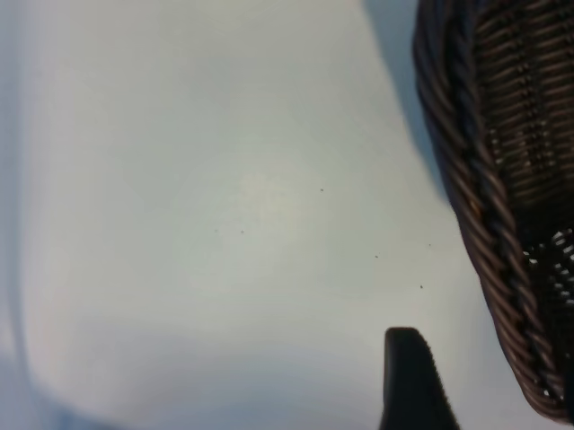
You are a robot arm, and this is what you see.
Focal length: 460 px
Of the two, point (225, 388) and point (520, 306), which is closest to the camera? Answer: Point (520, 306), by the look of it.
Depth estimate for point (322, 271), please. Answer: That's 25.2 centimeters.
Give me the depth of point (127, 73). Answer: Close to 21.6 centimeters.
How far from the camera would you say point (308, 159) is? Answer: It's roughly 22.8 centimeters from the lens.
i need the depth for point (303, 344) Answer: Depth: 26.2 centimeters.
